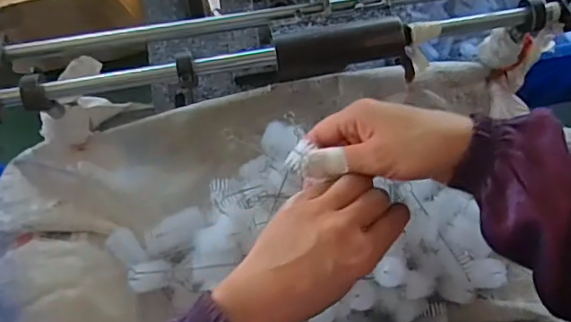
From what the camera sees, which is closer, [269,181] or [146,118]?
[269,181]

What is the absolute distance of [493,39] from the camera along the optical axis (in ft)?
1.795

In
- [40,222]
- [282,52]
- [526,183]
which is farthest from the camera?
[40,222]

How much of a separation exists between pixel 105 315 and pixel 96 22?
2.442 ft

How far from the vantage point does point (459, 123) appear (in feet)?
1.102

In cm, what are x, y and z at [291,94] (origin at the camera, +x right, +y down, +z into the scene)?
(0.8, -7.4, 58.8)

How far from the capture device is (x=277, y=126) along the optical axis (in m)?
0.564

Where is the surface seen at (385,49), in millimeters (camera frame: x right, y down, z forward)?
(94, -104, 488)

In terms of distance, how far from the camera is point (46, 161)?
58.2 centimetres

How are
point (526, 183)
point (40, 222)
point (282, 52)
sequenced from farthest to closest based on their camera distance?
point (40, 222) > point (282, 52) > point (526, 183)

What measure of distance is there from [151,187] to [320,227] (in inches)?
10.65

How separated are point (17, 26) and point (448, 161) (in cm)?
101.6

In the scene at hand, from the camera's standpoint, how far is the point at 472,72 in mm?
580

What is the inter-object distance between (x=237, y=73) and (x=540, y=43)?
1.070 feet

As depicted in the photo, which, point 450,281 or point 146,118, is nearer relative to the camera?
point 450,281

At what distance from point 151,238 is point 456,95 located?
34.8 centimetres

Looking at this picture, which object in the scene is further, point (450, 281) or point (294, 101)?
point (294, 101)

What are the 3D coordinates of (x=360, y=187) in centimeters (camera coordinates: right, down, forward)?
(5.0, 1.7, 35.6)

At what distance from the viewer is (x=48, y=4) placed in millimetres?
1055

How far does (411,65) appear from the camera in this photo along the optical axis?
0.521 meters

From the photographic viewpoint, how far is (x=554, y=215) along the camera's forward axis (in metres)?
0.321

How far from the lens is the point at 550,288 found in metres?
0.358

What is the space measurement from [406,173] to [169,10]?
1.341 feet
